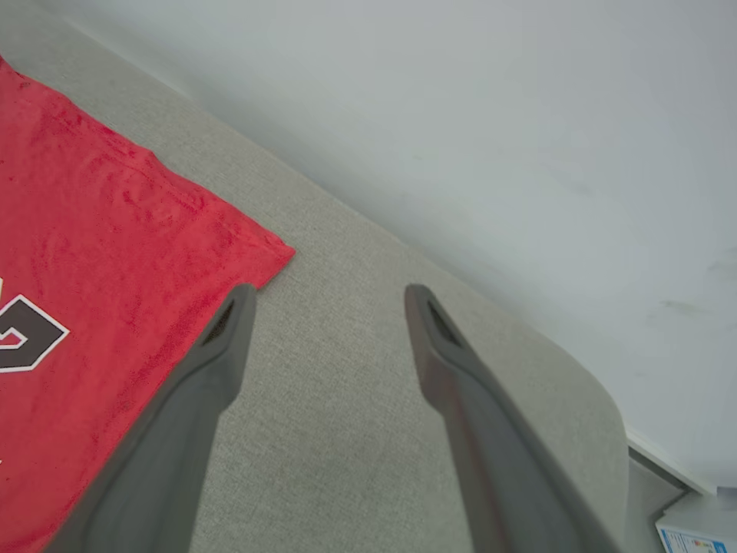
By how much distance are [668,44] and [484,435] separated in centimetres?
37.1

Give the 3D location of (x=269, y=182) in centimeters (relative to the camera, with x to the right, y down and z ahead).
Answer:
(-9.5, -9.0, 35.0)

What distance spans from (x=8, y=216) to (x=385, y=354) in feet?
1.009

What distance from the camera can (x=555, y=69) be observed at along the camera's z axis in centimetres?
34.3

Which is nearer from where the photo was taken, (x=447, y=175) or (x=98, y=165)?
(x=98, y=165)

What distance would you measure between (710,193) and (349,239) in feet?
1.099

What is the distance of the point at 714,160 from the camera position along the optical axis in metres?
0.348

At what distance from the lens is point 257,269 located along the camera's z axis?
0.984 feet

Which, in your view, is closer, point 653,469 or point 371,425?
point 371,425

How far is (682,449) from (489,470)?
888mm

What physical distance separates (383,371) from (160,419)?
0.859 ft

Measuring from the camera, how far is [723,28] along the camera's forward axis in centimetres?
28.0

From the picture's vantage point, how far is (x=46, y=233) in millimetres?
246

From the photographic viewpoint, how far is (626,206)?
415mm

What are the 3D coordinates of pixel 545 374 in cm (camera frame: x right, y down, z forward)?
(17.6, 9.8, 40.0)

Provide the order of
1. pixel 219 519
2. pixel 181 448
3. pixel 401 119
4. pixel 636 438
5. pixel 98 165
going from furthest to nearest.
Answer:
1. pixel 636 438
2. pixel 401 119
3. pixel 98 165
4. pixel 219 519
5. pixel 181 448

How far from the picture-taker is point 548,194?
1.444 feet

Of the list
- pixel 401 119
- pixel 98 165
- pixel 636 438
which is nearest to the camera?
pixel 98 165

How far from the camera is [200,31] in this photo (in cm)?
45.0

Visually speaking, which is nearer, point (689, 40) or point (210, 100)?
point (689, 40)

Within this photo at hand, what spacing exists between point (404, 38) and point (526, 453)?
1.320 ft

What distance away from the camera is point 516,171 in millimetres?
435

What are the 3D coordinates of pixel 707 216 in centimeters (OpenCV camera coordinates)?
(32.3, -5.8, 38.7)
